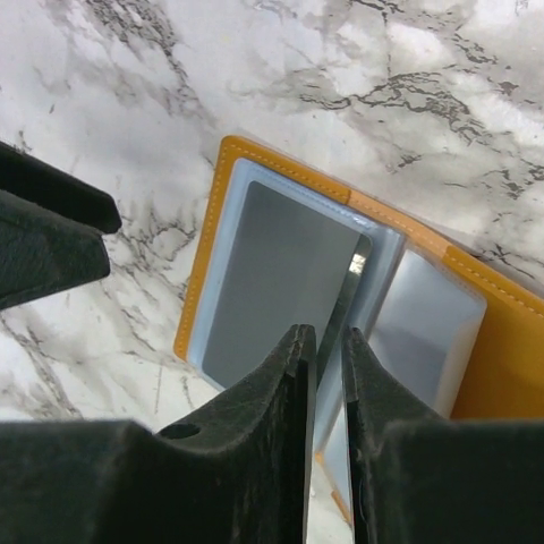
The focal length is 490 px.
What is the fingertip distance to the grey credit card at x=270, y=283? (Unit: cm)
=> About 4.5 centimeters straight-line.
What lateral offset do the fingertips have to make up to be aligned with the mustard-orange card holder at x=532, y=350? (Unit: cm)
=> 6.0 centimeters right to line up with the mustard-orange card holder at x=532, y=350.
Depth estimate for the mustard-orange card holder at x=532, y=350, please. (Unit: cm)
=> The camera is 14.4 centimeters from the mustard-orange card holder at x=532, y=350.
